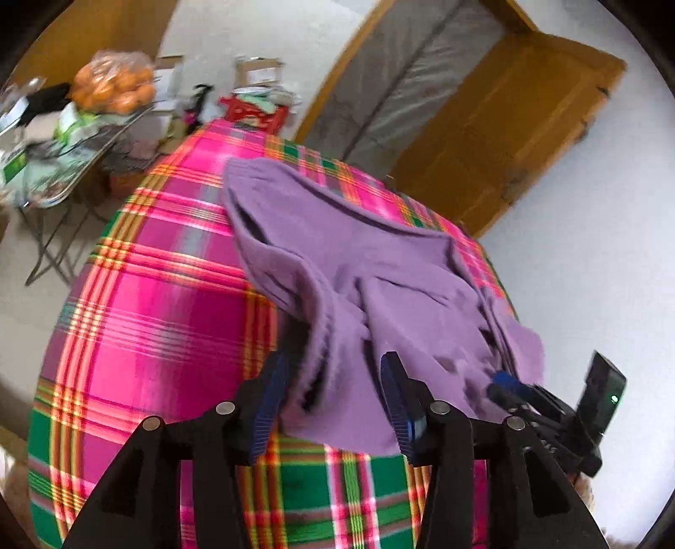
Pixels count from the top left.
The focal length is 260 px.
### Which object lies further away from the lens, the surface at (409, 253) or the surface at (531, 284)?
The farther one is the surface at (531, 284).

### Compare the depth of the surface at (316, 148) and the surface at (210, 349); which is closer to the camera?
Closer: the surface at (210, 349)

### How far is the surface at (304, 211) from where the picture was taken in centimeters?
Depth: 30.0 centimetres.

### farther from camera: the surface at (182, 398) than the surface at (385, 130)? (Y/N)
N.

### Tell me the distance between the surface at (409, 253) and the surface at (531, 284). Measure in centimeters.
That's roughly 104.4 centimetres.

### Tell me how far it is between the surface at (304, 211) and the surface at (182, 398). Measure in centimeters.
Roughly 23.8 centimetres.

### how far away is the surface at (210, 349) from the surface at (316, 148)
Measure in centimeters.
Around 181.1 centimetres, point to point.

